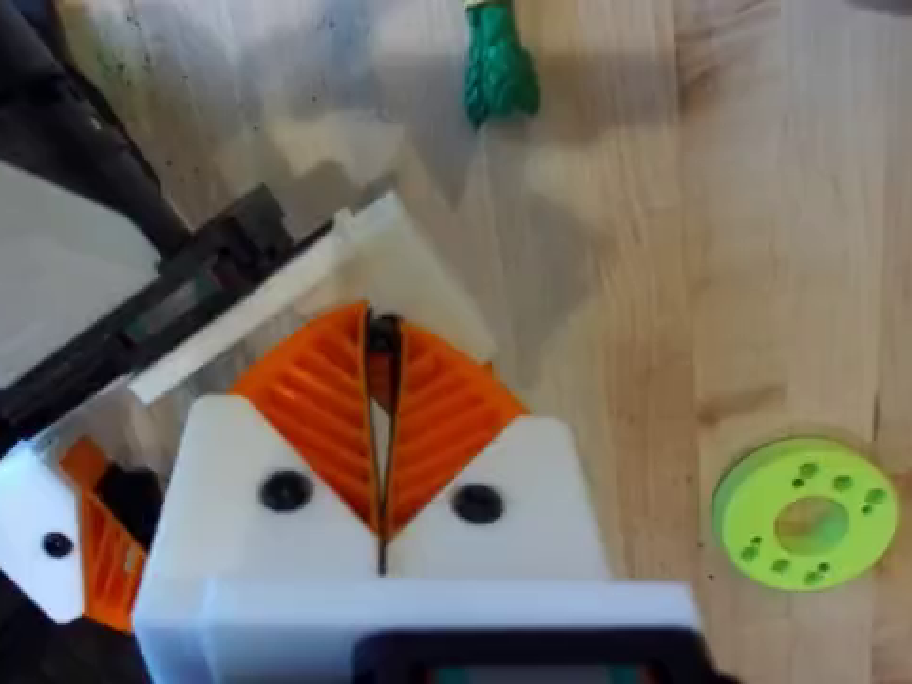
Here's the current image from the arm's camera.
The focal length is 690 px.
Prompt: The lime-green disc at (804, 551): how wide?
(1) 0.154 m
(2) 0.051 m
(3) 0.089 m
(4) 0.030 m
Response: 3

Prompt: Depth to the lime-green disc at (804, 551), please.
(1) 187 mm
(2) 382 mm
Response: 2

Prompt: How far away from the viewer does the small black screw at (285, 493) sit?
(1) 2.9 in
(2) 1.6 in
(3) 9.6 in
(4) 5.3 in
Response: 4

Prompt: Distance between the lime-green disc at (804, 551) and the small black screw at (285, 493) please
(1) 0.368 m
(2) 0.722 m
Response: 1

